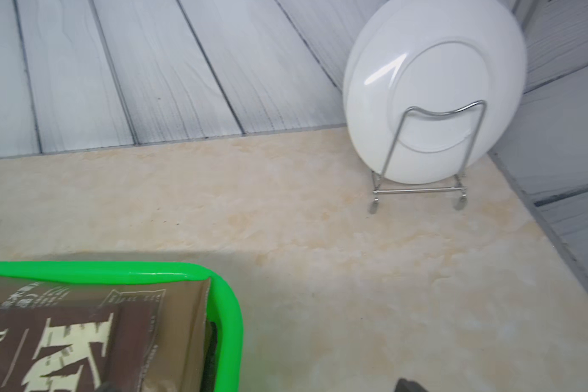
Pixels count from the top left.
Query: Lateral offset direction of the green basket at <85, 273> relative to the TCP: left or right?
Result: left
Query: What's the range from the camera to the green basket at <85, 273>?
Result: 28.0 cm
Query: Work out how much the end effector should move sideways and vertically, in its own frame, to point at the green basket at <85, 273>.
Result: 17.3 cm left / 7.6 cm down
